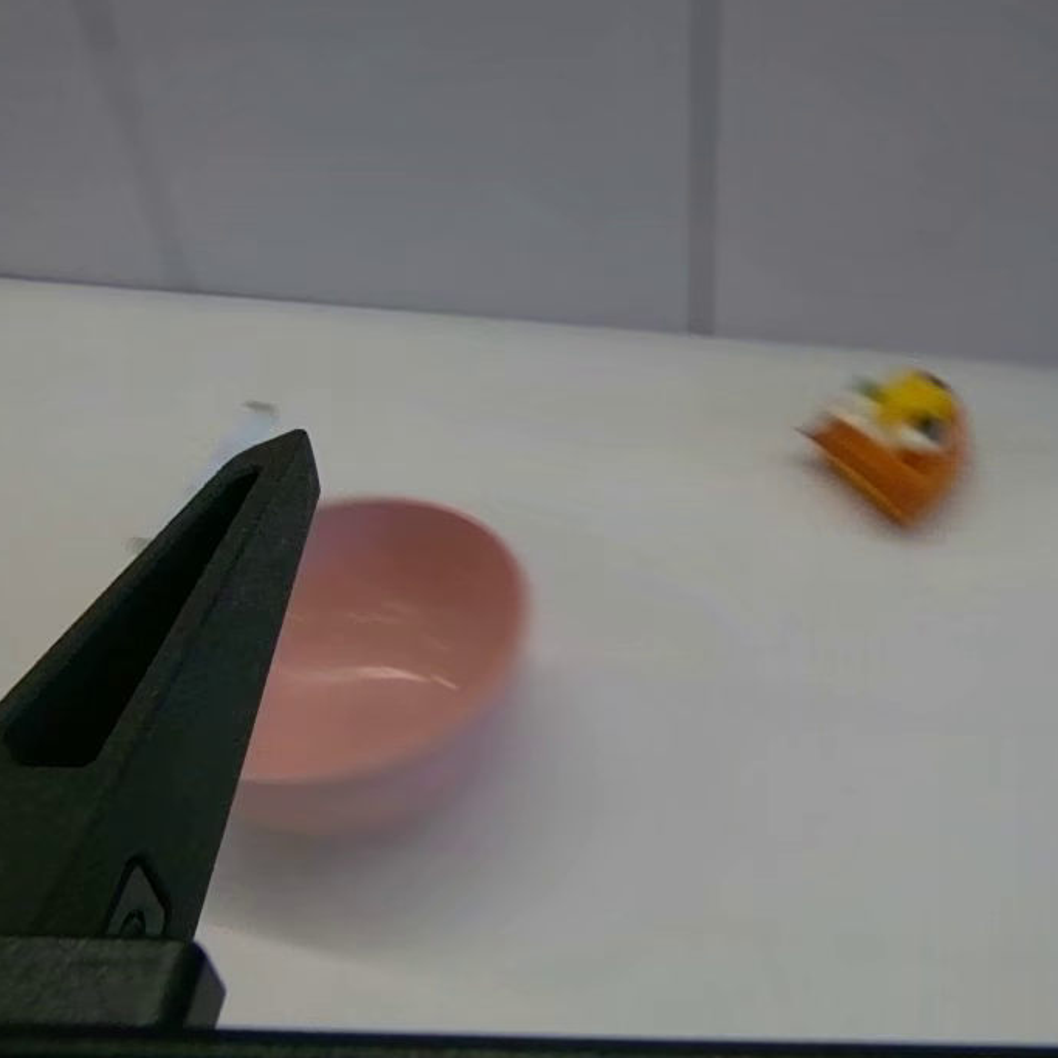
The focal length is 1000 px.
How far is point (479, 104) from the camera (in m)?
0.605
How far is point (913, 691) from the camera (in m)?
0.420
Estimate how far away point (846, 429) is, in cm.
51.5
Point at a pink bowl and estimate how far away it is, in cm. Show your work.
Location: (408, 606)
Opposite edges: (344, 832), (437, 508)
Apparent span = sqrt((437 - 344)^2 + (832 - 508)^2) = 337 px
Real span: about 13.0 cm
Distance = focal length * real span / apparent span = 1000 * 13.0 / 337 = 38.6 cm
